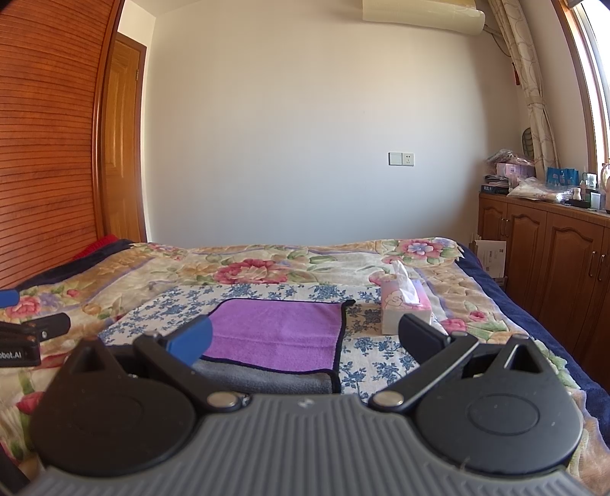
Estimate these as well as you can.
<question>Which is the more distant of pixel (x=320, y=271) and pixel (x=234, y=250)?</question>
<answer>Of the pair pixel (x=320, y=271) and pixel (x=234, y=250), the one farther out is pixel (x=234, y=250).</answer>
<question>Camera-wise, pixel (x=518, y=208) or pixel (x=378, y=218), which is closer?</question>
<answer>Between pixel (x=378, y=218) and pixel (x=518, y=208), the nearer to the camera turns out to be pixel (x=518, y=208).</answer>
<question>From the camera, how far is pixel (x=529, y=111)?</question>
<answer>By my estimate, pixel (x=529, y=111) is 1171 mm from the camera.</answer>
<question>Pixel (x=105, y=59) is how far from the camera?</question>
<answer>Seen from the camera, pixel (x=105, y=59) lies at a depth of 807 mm.</answer>
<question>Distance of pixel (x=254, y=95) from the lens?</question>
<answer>Looking through the camera, pixel (x=254, y=95) is about 1717 mm away.</answer>
